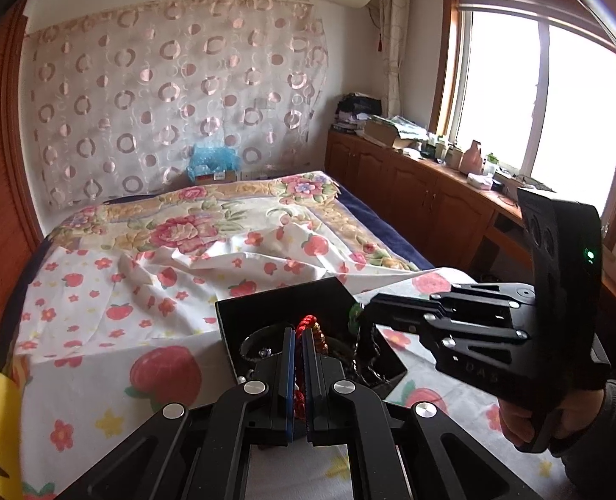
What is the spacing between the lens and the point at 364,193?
1.899m

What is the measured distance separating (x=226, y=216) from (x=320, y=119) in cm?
143.6

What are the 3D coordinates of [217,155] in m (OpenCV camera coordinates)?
(-0.655, -0.714, 1.758)

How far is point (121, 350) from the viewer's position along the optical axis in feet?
0.696

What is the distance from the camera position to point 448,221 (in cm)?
130.0

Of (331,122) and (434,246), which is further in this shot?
(331,122)

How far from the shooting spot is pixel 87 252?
688 millimetres

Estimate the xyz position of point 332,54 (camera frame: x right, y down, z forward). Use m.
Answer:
(0.218, -1.618, 1.696)

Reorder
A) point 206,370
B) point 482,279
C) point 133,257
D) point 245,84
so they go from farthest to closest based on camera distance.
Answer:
point 245,84, point 482,279, point 133,257, point 206,370

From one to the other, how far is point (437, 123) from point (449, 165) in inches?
14.62

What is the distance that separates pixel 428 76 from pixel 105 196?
8.457 feet

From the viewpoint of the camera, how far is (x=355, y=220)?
111.8cm

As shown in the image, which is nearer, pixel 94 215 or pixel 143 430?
pixel 143 430

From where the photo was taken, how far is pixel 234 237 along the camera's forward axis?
882mm

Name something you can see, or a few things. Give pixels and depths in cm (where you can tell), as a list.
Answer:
- green-bead chain [354, 315]
- open black box [281, 295]: 24.6 cm
- red cord bracelet [304, 321]

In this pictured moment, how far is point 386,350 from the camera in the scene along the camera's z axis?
0.667 ft

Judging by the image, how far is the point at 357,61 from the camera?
1.810 m

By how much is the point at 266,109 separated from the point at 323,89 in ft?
1.711
